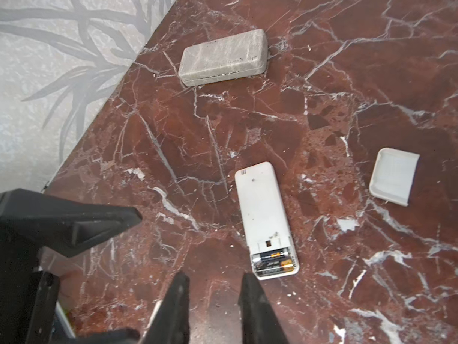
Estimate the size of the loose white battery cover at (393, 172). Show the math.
Real size ≈ 5.7 cm
Edges: (387, 200), (399, 149)
Size in the image = sqrt((399 - 387)^2 + (200 - 149)^2) = 52 px
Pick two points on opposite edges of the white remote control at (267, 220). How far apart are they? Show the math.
Real size ≈ 5.4 cm
Edges: (243, 227), (286, 216)
Size in the image = sqrt((286 - 243)^2 + (227 - 216)^2) = 44 px
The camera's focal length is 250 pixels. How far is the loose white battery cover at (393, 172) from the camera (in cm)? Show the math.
Distance from the camera = focal length * real size / size in the image = 250 * 5.7 / 52 = 27.4 cm
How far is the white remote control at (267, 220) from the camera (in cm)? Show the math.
Distance from the camera = focal length * real size / size in the image = 250 * 5.4 / 44 = 30.7 cm
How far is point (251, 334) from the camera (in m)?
0.071
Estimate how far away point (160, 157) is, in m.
0.458
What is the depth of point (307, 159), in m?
0.340
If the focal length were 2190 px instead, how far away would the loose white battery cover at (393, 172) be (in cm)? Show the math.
Distance from the camera = focal length * real size / size in the image = 2190 * 5.7 / 52 = 240.1 cm
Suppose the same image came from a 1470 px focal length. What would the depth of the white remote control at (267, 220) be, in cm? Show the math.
Distance from the camera = focal length * real size / size in the image = 1470 * 5.4 / 44 = 180.4 cm
